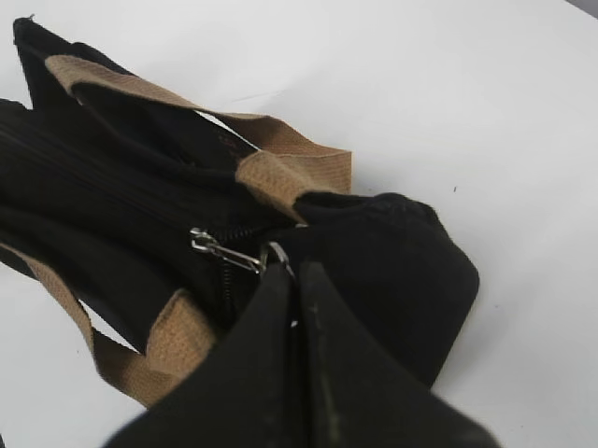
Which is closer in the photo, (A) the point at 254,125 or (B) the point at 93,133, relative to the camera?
(B) the point at 93,133

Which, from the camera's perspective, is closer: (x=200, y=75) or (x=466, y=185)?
(x=466, y=185)

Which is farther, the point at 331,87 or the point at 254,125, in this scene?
the point at 331,87

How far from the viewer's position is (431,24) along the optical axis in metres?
0.37

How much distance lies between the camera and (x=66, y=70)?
0.680ft

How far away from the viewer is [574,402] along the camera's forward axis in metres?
0.26

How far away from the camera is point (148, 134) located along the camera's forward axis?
0.712 feet

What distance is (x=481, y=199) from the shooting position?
0.31 m

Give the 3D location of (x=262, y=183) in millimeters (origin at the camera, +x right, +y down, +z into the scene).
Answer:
(-14, -8, 161)

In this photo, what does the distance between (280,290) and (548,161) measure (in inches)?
10.65

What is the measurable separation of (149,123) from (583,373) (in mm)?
272

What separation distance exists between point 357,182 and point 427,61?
112 millimetres

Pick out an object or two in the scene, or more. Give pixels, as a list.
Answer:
- zipper (228, 252)

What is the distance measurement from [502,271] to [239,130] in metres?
0.19

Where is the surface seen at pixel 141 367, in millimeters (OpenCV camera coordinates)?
(-99, 100, 288)

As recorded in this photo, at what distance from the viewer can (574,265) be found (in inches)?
11.04

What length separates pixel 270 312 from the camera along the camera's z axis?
9.2cm

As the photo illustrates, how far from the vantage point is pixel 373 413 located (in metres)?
0.06
